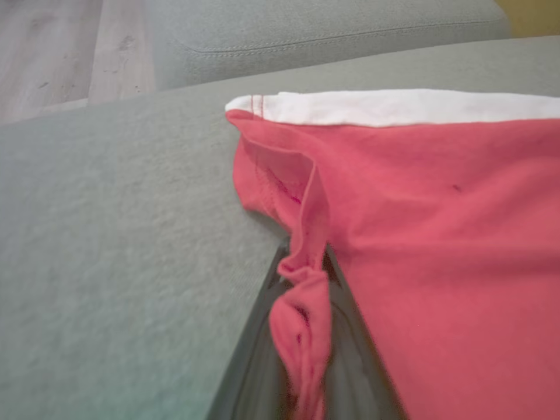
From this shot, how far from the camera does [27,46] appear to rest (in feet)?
3.844

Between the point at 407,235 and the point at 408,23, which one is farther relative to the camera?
the point at 408,23

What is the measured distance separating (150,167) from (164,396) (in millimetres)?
97

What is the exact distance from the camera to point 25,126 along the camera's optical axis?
172 millimetres

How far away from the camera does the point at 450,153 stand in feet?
0.418

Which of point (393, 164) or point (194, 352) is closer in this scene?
point (194, 352)

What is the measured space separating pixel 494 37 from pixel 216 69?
43.7 centimetres

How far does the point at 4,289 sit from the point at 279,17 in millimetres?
376

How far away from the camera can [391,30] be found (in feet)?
1.220

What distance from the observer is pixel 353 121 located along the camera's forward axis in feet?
0.468

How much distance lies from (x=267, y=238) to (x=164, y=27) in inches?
15.79

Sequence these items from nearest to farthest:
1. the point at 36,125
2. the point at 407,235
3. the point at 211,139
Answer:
the point at 407,235 → the point at 211,139 → the point at 36,125

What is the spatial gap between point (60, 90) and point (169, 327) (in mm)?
1156

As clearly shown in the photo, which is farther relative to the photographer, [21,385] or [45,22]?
[45,22]

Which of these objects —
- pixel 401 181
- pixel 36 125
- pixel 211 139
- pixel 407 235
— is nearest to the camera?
pixel 407 235

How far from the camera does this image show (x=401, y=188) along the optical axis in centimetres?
12.2

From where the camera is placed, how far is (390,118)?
0.143m

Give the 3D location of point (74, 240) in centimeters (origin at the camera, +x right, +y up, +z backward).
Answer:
(-7.6, -1.2, -11.0)

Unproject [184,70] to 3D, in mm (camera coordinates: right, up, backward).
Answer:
(-113, 165, -353)

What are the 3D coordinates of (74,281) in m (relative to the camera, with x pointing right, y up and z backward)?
(-0.069, -0.024, -0.099)

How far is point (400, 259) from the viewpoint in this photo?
9.9 cm

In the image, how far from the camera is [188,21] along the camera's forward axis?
36.6 cm

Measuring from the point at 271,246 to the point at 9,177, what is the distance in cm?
13.2
